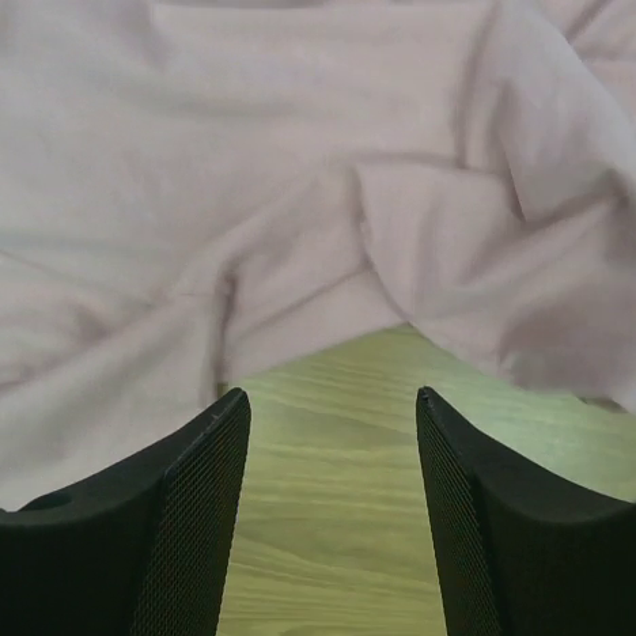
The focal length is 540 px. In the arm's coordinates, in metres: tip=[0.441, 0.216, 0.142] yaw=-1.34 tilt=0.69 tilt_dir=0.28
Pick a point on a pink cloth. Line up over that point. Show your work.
Pink cloth: pixel (177, 196)
Where the gripper would land: (348, 323)
Error right in the picture ≈ -0.084 m
Error up in the picture ≈ 0.064 m
Picture right, in the arm's axes = (cos(yaw), sin(yaw)) = (cos(-1.34), sin(-1.34)) = (0.229, -0.973)
Picture up, in the arm's axes = (-sin(yaw), cos(yaw)) = (0.973, 0.229)
Move = error right * picture right + error up * picture up = -0.084 * (0.229, -0.973) + 0.064 * (0.973, 0.229) = (0.043, 0.096) m
Goal = tip + move = (0.441, 0.216) + (0.043, 0.096) = (0.484, 0.312) m
Length of the move = sqrt(0.043^2 + 0.096^2) = 0.105 m
Already lined up (within 0.02 m)? 0.105 >= 0.02, so no
